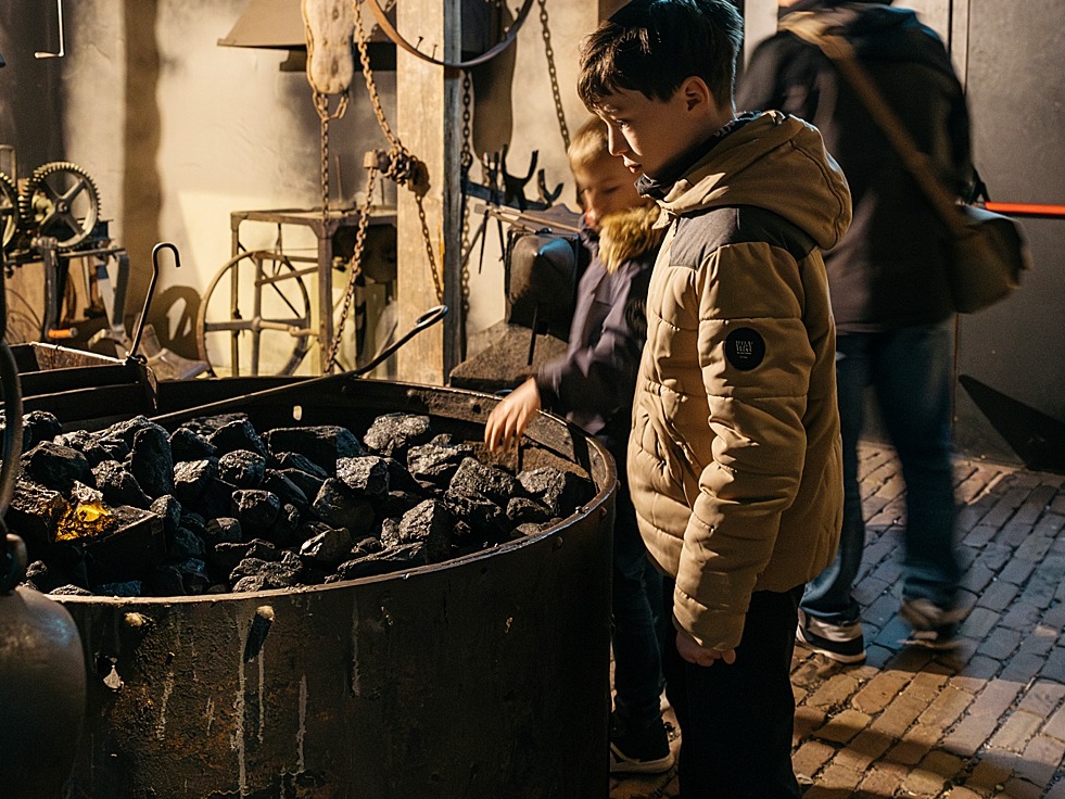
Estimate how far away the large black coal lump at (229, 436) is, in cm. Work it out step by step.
Opposite edges: (181, 427), (257, 431)
Actual size: about 16.5 cm
Size in the image = sqrt((257 - 181)^2 + (431 - 427)^2) = 76 px
Focal length: about 1290 px
Depth = focal length * actual size / size in the image = 1290 * 16.5 / 76 = 280.1 cm
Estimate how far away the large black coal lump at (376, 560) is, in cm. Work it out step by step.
Opposite edges: (337, 570), (425, 552)
Actual size: about 14.5 cm
Size in the image = sqrt((425 - 337)^2 + (570 - 552)^2) = 90 px
Depth = focal length * actual size / size in the image = 1290 * 14.5 / 90 = 207.8 cm
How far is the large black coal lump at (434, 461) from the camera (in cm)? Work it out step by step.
Opposite edges: (448, 436), (414, 480)
Actual size: about 11.4 cm
Size in the image = sqrt((448 - 414)^2 + (480 - 436)^2) = 56 px
Depth = focal length * actual size / size in the image = 1290 * 11.4 / 56 = 262.6 cm
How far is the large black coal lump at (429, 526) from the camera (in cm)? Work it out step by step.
Opposite edges: (429, 498), (429, 561)
Actual size: about 11.0 cm
Size in the image = 561 - 498 = 63 px
Depth = focal length * actual size / size in the image = 1290 * 11.0 / 63 = 225.2 cm
